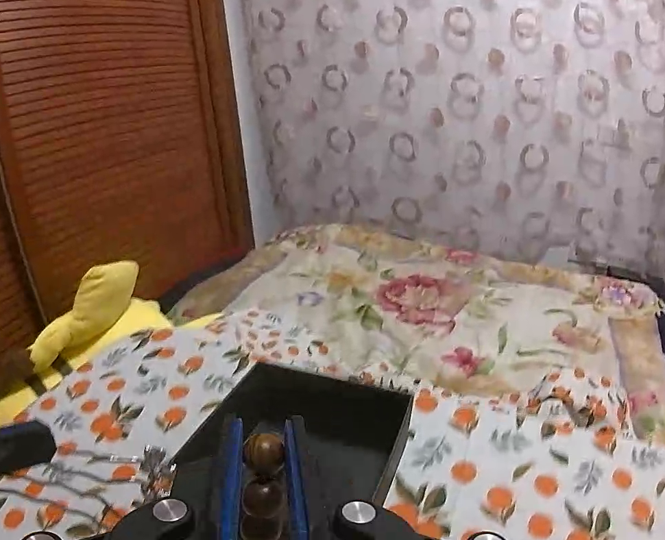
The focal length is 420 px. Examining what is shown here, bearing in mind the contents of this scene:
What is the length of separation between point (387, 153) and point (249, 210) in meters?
0.78

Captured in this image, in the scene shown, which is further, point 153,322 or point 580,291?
point 580,291

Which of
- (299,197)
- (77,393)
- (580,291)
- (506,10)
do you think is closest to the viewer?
(77,393)

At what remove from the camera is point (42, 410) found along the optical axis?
34.3cm

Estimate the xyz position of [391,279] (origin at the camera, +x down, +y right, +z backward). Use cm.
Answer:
(2.7, 17.5, -125.6)

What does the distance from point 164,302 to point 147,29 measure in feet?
2.54

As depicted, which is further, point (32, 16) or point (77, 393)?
point (32, 16)

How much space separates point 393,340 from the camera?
94.0 centimetres

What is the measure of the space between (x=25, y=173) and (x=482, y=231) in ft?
6.25

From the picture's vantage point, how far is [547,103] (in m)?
1.65

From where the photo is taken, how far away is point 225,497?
7.9 centimetres

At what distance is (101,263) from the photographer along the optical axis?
0.92 metres

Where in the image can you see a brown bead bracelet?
(258, 521)

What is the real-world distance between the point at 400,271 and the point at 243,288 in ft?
1.61

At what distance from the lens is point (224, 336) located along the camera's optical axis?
2.137 feet

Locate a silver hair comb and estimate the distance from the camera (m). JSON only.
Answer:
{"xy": [155, 462], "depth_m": 0.296}

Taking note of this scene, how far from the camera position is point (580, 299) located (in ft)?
3.60

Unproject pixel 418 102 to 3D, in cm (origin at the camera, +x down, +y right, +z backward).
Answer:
(-80.6, 43.1, -189.6)

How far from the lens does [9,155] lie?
2.119ft
